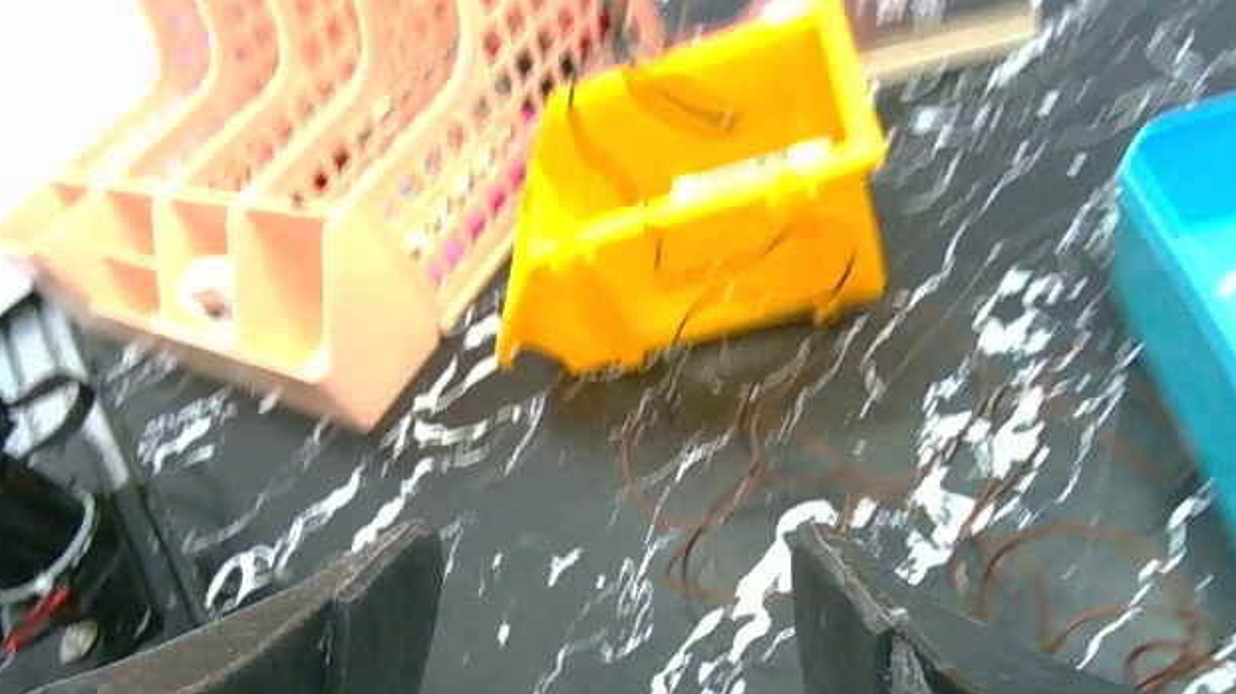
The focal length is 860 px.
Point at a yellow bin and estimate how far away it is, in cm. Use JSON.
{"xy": [698, 235], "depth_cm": 33.4}
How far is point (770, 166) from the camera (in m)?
0.416
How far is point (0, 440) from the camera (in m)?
0.400
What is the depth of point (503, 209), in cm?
47.8
